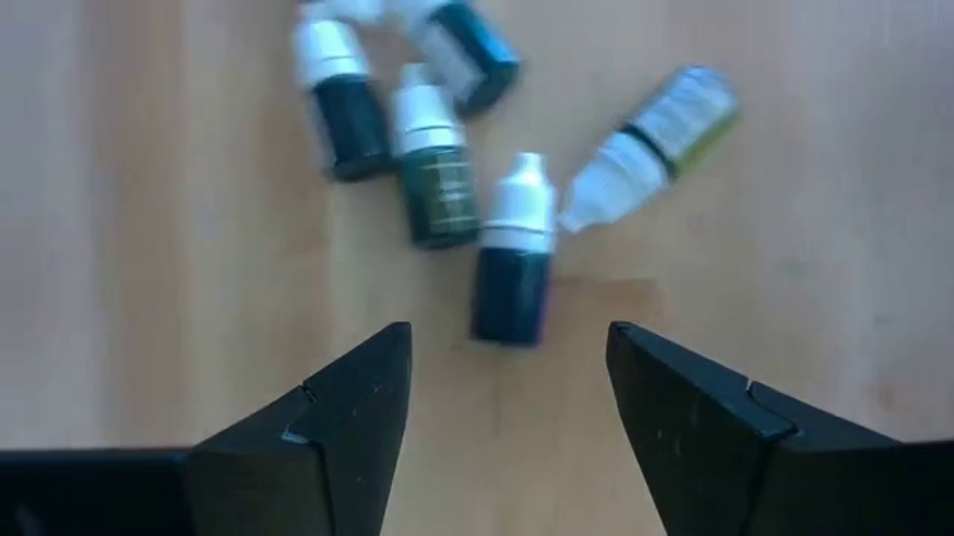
Q: If the gripper had to move its fingertip point to the small white-tipped bottle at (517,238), what x, y, z displacement in cm along the camera axes (x right, y down, z forward) would that be?
A: 0.0, -2.6, 1.2
Q: Describe the white label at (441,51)'s position with the gripper's fingertips as the reference point: three values x, y, z in cm, camera axes x right, y down, z forward.
A: -1.9, -7.5, 1.8
